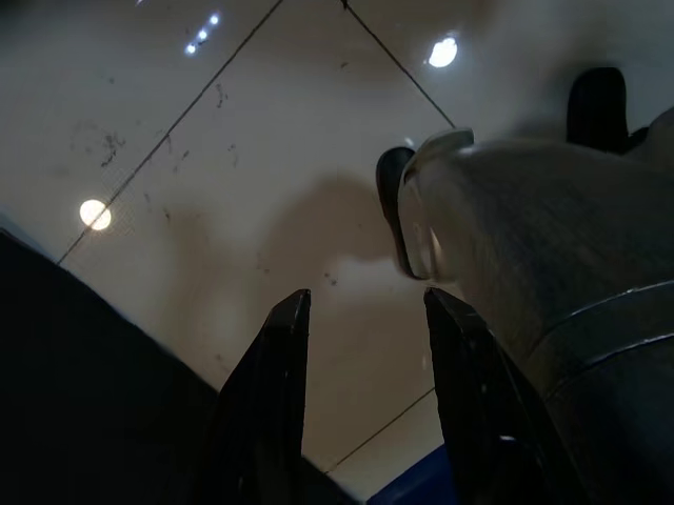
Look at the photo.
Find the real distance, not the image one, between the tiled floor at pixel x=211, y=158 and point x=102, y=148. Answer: A straight line from the tiled floor at pixel x=211, y=158 to point x=102, y=148 would be 14.3 cm long.
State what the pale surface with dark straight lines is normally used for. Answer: It is a floor, normally used for walking and standing on.
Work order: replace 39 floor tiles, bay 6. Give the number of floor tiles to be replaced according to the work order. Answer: 39 tiles
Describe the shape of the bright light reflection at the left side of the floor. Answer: Round
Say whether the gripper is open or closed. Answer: The gripper is open.
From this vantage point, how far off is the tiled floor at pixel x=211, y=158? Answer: Looking through the camera, the tiled floor at pixel x=211, y=158 is about 58.4 cm away.
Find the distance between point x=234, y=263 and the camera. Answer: Along the camera's viewing axis, point x=234, y=263 is 62.3 cm out.
